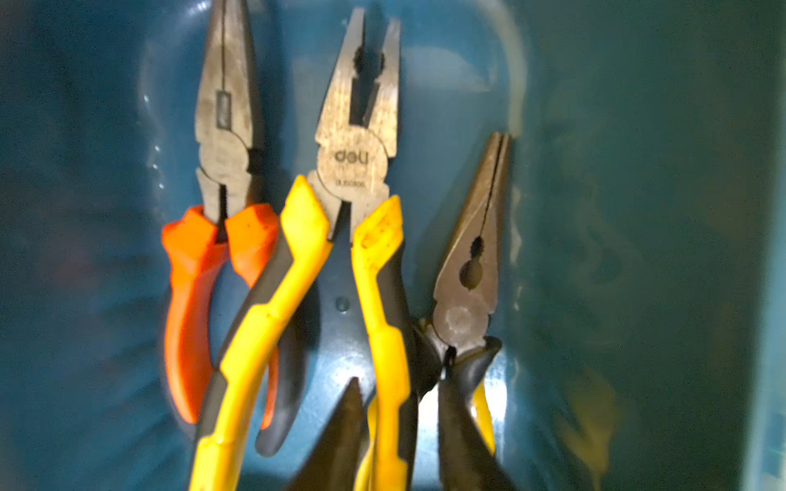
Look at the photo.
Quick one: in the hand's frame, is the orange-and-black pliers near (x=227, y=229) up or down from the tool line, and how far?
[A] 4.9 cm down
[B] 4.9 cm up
B
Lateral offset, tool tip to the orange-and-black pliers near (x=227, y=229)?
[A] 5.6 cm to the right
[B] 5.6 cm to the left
B
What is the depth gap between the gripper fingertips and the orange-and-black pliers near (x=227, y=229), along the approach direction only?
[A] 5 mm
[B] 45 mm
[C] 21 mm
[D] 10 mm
C
